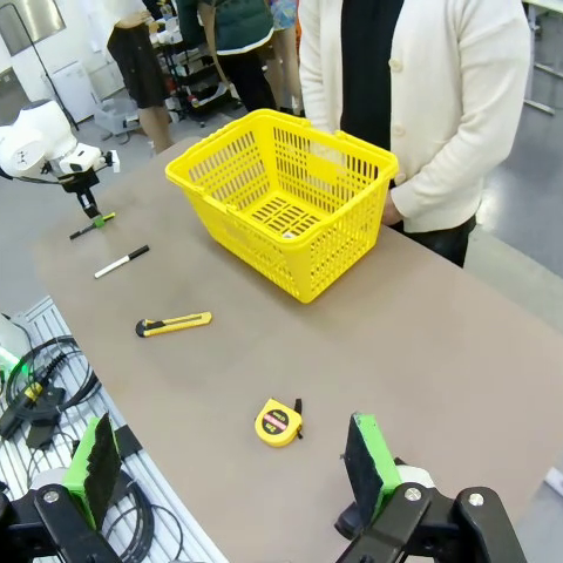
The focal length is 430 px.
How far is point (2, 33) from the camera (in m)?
3.13
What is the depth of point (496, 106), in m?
0.53
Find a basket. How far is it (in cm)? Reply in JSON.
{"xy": [290, 194], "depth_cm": 89.4}
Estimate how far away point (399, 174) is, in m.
0.76
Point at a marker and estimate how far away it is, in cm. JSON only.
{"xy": [134, 255], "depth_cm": 91.4}
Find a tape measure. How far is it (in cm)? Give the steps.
Pixel: (277, 422)
Opposite edges: (255, 422), (302, 422)
Apparent size = 302 − 255 = 47 px
True size ≈ 6.6 cm
Depth = focal length × true size ÷ apparent size = 430 × 6.6 ÷ 47 = 60.4 cm
